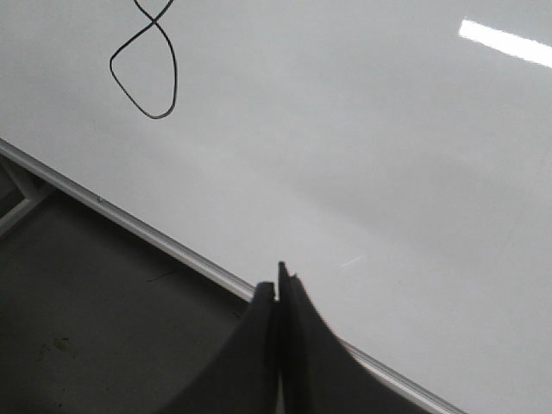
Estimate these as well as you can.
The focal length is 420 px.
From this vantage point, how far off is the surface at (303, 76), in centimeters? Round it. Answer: about 33 cm
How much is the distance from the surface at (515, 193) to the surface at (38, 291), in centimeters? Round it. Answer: about 106 cm
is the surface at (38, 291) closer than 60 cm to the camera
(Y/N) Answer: N
